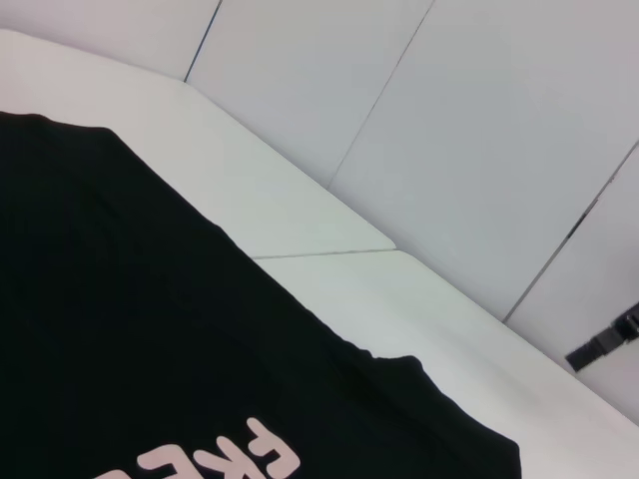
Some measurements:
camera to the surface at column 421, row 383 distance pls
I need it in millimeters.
587 millimeters

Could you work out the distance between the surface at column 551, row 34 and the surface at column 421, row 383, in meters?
0.579 meters

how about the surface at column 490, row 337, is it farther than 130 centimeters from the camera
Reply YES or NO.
NO

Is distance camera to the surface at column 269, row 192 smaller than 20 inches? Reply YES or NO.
NO

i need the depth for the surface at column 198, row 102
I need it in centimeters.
113.3 centimeters

